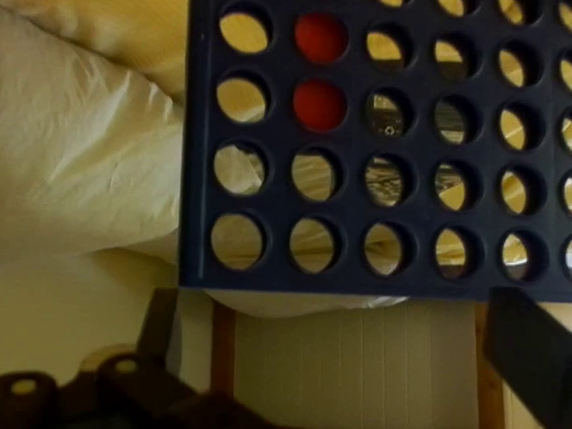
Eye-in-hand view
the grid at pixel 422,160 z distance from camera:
27.4 centimetres
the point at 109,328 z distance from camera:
174.8 centimetres
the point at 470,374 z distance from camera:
168.8 centimetres
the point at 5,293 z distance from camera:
147.1 centimetres
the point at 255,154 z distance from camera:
25.3 centimetres
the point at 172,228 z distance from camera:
65.6 centimetres
